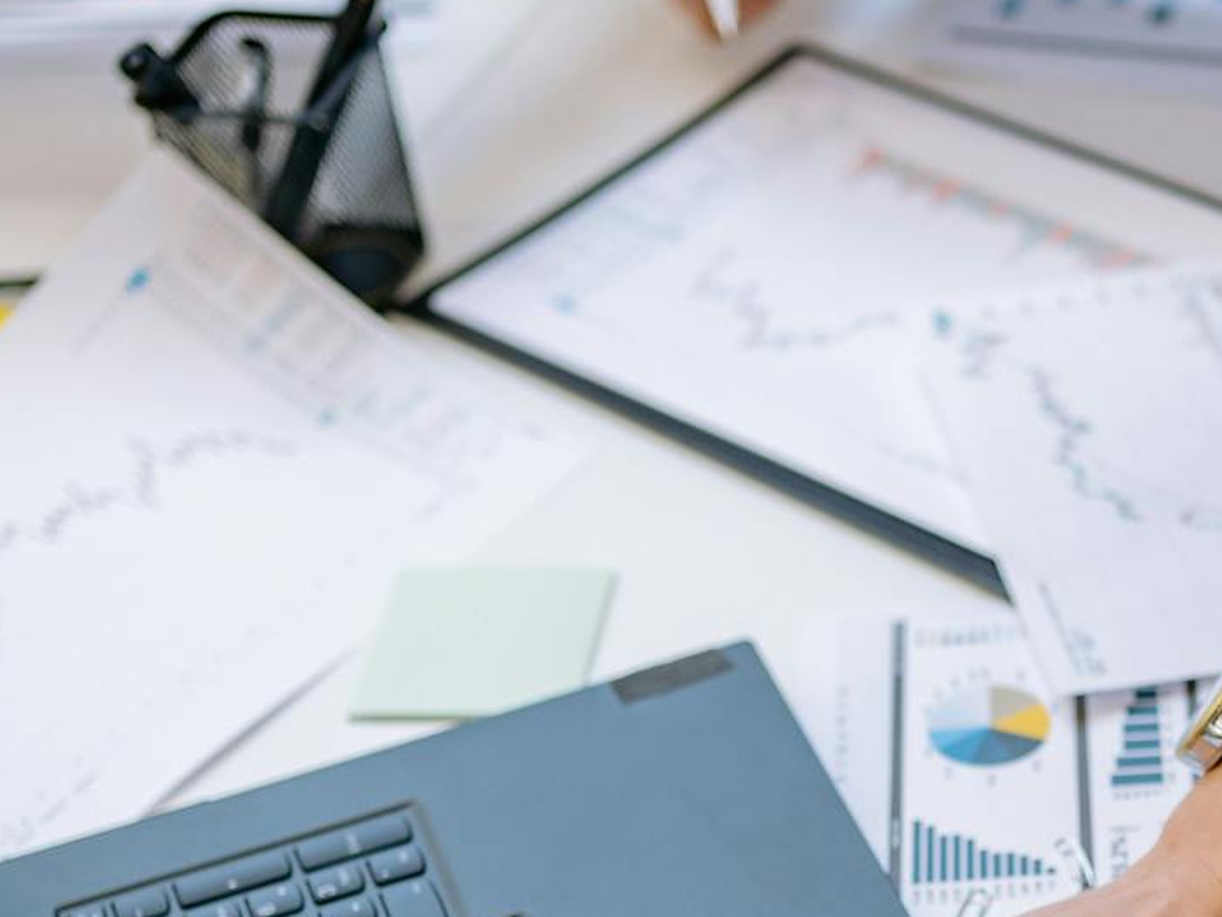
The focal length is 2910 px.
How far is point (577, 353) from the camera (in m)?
0.961
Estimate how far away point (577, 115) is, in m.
1.074
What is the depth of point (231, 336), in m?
0.968
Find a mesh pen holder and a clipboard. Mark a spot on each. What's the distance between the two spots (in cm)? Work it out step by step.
Mesh pen holder: pixel (292, 141), depth ≈ 95.7 cm
Clipboard: pixel (877, 197), depth ≈ 101.9 cm
Gap across the image ≈ 18.9 cm
Depth gap = 101.9 - 95.7 = 6.2 cm
Straight-line distance = sqrt(gap across the image^2 + depth gap^2) = sqrt(18.9^2 + 6.2^2) = 19.9 cm
